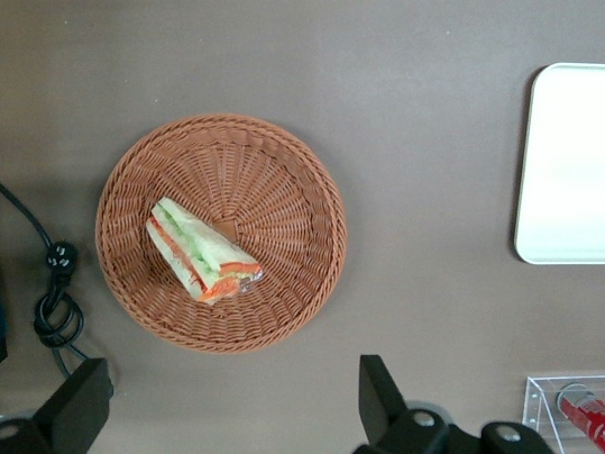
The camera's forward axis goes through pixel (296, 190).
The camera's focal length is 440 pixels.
Report the vector from the camera to the sandwich as three numbers in cm, with axes x forward, y left, z up.
(47.0, 10.0, -6.7)
